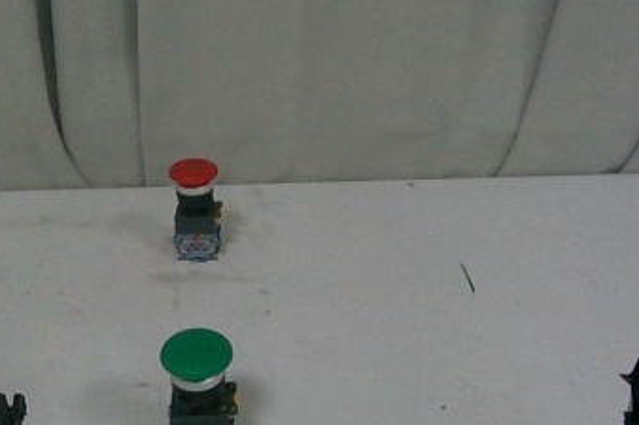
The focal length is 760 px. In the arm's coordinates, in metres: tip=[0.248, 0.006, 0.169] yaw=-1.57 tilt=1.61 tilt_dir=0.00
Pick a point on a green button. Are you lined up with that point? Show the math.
Green button: at (197, 397)
Going straight down, the gripper lands: below the picture
Offset right in the picture ≈ -0.032 m
Offset up in the picture ≈ 0.228 m
Picture right, in the arm's axes = (cos(yaw), sin(yaw)) = (cos(-1.57), sin(-1.57)) = (0.001, -1.000)
Picture up, in the arm's axes = (-sin(yaw), cos(yaw)) = (1.000, 0.001)
Move = offset right · picture right + offset up · picture up = -0.032 · (0.001, -1.000) + 0.228 · (1.000, 0.001) = (0.228, 0.032) m
Target = tip + move = (0.248, 0.006) + (0.228, 0.032) = (0.476, 0.038) m
Length of the move = √(0.228² + 0.032²) = 0.230 m
Lined up (within 0.02 m)? 0.230 ≥ 0.02, so no
